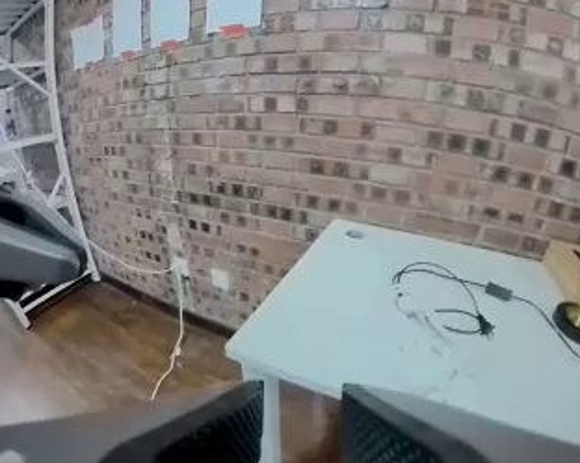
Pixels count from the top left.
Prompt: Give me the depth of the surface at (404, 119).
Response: 714 mm

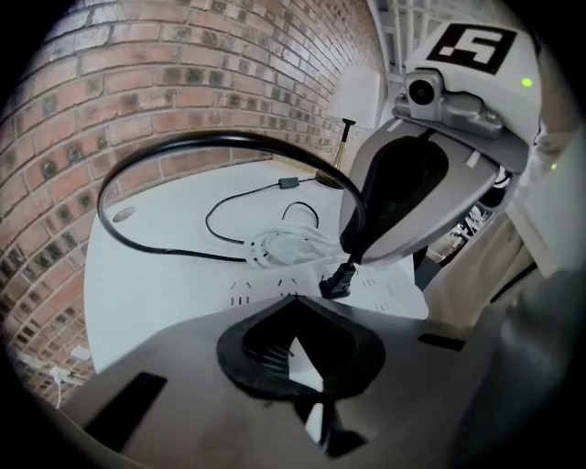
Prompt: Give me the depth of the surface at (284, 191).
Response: 348 mm

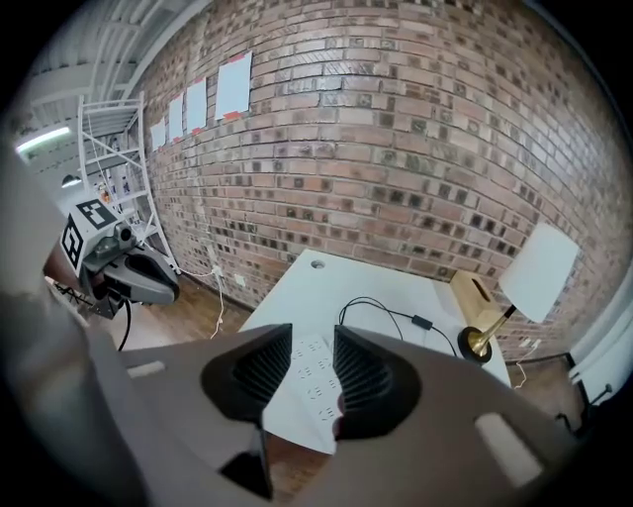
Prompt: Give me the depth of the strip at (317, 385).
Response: 219 mm

